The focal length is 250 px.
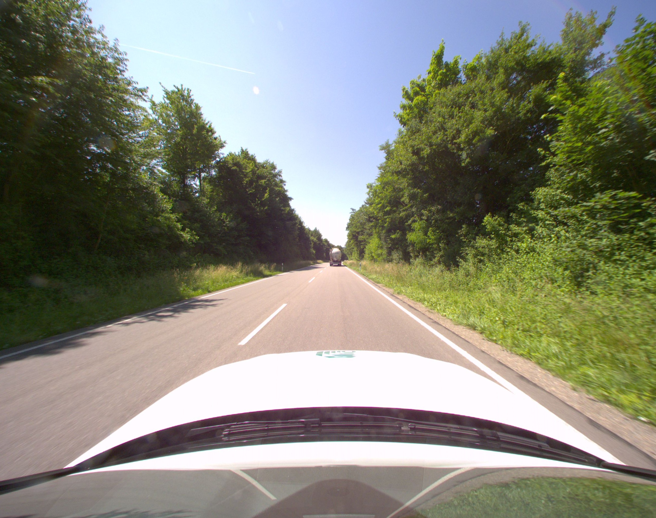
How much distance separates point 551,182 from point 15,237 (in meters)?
20.2

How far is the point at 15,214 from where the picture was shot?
27.5 ft

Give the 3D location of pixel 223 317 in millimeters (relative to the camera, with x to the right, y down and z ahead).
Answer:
(-2950, 1603, 6617)

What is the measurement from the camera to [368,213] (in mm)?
30921

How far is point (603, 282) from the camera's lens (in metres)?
5.59

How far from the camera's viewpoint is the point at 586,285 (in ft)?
19.6

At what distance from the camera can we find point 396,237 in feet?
86.1

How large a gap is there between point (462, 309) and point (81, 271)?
588 inches

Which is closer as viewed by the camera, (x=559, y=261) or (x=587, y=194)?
(x=559, y=261)

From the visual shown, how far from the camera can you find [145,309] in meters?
7.99

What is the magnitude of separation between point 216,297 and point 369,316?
6.91 metres

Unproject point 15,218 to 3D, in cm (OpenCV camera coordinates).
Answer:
(-1140, -138, 883)

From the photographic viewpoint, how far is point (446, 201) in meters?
15.9

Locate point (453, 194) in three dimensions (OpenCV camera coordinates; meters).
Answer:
(6.77, -3.51, 13.77)

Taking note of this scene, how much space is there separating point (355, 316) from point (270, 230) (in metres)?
32.8

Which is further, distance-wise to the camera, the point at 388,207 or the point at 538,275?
the point at 388,207

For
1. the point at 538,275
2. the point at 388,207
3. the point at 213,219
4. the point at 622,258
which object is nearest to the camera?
the point at 622,258

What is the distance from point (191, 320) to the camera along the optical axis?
6.26 meters

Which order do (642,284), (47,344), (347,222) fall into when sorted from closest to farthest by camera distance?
(47,344)
(642,284)
(347,222)

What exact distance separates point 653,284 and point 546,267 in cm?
338

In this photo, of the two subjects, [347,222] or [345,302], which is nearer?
[345,302]

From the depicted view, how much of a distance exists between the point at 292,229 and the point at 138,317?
38978mm

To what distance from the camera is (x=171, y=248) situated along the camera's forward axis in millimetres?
18744
